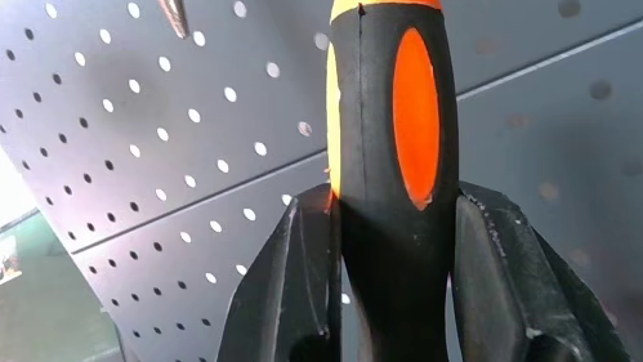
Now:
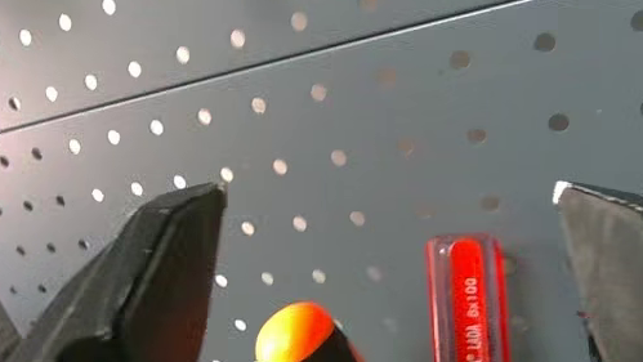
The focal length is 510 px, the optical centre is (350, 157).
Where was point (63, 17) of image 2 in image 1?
[160, 130]
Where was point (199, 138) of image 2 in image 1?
hidden
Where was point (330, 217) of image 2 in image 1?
hidden
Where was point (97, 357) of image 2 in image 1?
on the gripper
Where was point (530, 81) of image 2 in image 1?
[593, 129]
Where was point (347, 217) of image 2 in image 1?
hidden
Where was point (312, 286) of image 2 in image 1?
hidden
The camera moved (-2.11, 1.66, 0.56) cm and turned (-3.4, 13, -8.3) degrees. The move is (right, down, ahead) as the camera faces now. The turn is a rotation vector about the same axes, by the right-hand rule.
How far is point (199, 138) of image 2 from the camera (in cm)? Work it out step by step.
Same point in image 1: hidden, so can't triangulate
Estimated depth ≈ 23.4 cm
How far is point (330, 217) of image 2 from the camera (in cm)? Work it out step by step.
Same point in image 1: hidden, so can't triangulate
Estimated depth ≈ 23.5 cm
